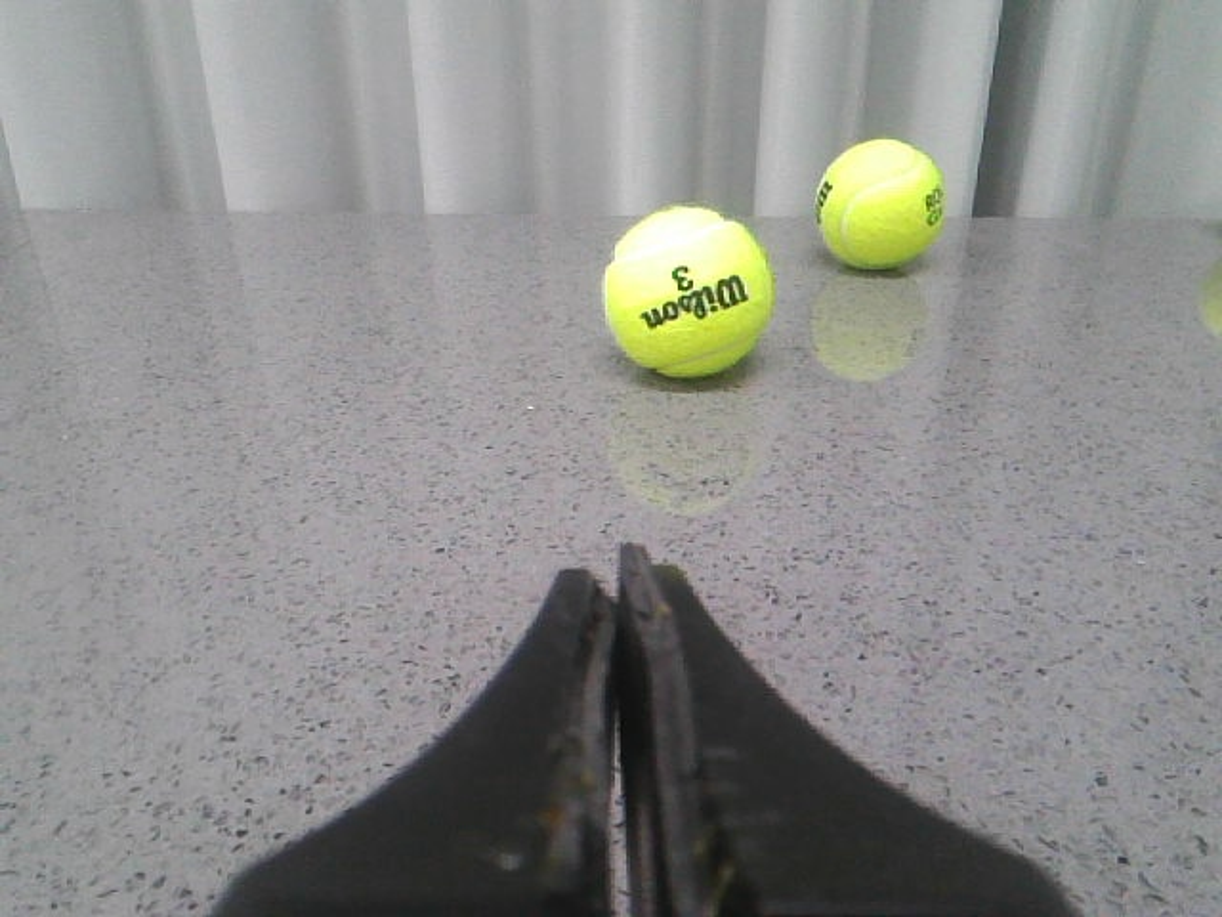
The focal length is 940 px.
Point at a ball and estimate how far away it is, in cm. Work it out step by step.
Pixel: (690, 276)
Edges: (688, 207), (688, 377)
Size in pixels = 377 − 207 = 170 px
Real size ≈ 6.5 cm
Depth = focal length × real size ÷ size in pixels = 940 × 6.5 ÷ 170 = 35.9 cm
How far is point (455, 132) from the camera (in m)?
0.621
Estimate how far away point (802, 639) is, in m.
0.234
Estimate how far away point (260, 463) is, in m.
0.322
